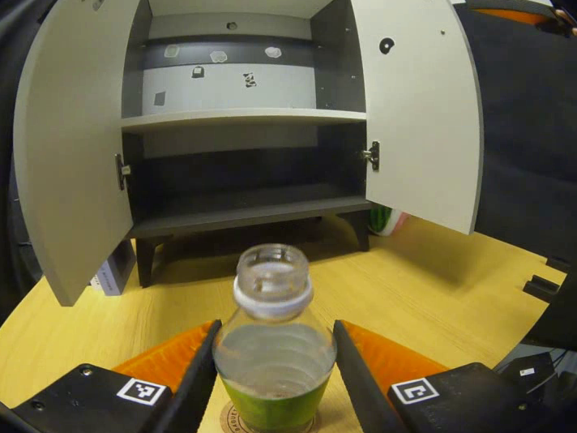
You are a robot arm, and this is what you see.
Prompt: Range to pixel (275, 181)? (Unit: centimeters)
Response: Approximately 68.4cm.

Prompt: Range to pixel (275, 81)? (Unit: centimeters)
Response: Approximately 61.9cm.

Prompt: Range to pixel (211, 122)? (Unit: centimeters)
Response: Approximately 42.9cm.

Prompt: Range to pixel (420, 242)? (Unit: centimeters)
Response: Approximately 55.8cm.

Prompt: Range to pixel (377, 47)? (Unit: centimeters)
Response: Approximately 37.4cm.

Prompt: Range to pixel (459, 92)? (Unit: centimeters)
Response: Approximately 25.5cm.

